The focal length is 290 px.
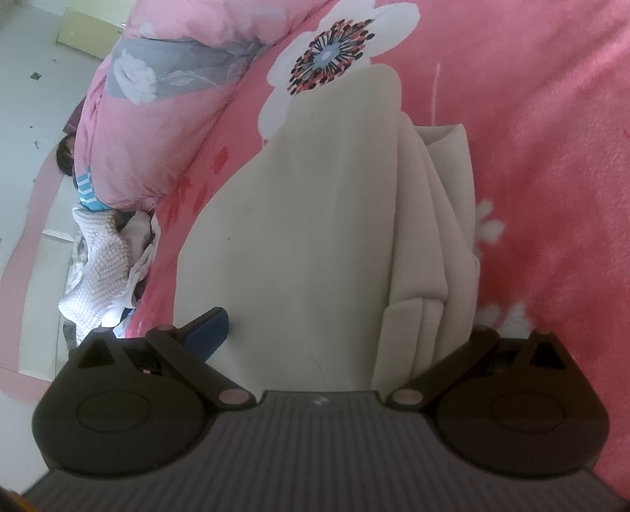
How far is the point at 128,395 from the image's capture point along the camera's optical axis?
46 mm

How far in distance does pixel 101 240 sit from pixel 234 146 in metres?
0.481

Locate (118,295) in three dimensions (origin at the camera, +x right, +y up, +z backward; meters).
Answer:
(-0.463, -0.123, -0.545)

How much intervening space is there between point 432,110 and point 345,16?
24.1 centimetres

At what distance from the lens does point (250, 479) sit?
33 millimetres

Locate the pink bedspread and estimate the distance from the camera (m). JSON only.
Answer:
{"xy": [551, 158], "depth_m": 0.109}

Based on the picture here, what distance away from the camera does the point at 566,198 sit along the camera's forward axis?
101 mm

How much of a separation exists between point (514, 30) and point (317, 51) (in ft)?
0.811

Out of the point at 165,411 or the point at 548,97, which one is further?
the point at 548,97

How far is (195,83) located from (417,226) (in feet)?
1.624

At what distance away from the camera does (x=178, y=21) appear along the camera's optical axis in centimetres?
30.8

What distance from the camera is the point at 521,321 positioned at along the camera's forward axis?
0.349 ft

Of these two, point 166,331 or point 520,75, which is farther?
point 520,75

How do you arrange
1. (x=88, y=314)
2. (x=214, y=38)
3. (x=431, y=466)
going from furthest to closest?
(x=88, y=314), (x=214, y=38), (x=431, y=466)

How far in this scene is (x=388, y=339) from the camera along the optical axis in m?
0.082

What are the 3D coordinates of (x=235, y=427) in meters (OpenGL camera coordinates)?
(-0.016, -0.034, -0.044)

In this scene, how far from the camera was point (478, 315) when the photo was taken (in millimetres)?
123

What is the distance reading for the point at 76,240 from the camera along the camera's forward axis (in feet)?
3.241
